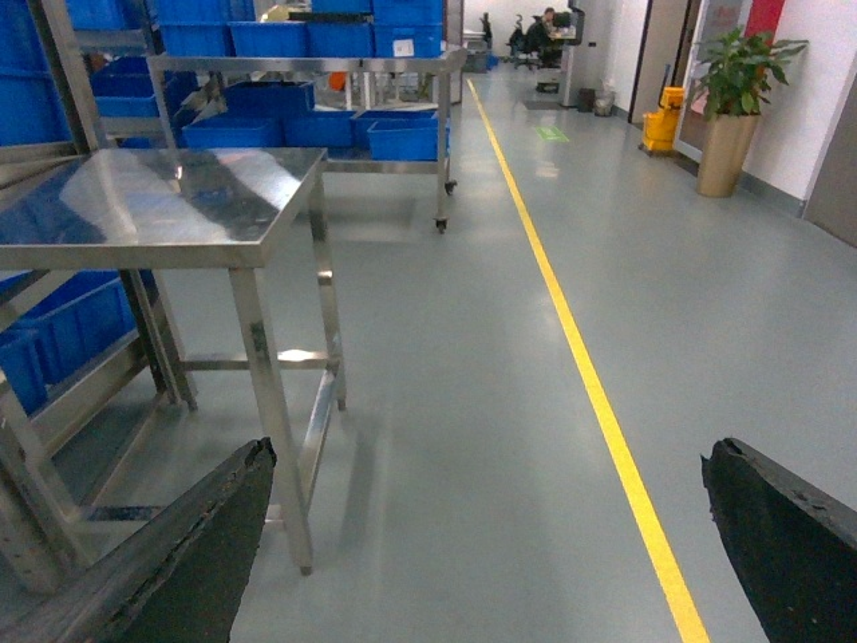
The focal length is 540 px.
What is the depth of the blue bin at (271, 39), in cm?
258.3
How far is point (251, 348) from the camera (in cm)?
85.3
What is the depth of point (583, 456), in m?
1.504
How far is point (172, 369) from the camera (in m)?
1.556
